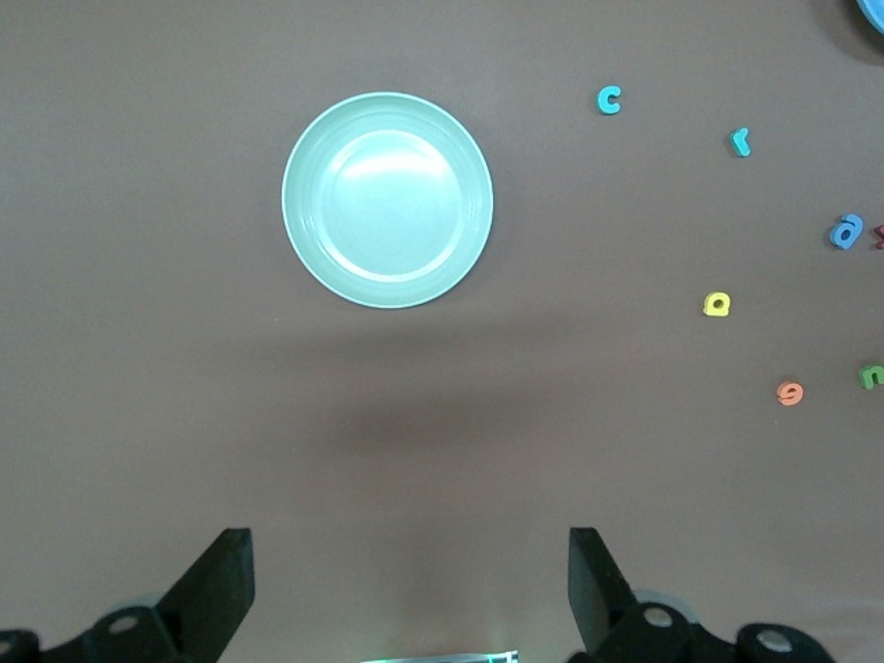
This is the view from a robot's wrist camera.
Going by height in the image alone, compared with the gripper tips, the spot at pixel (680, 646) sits lower.
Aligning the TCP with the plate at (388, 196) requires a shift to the left.
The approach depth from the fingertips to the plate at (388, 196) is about 368 millimetres.
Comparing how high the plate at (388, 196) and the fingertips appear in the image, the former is higher.
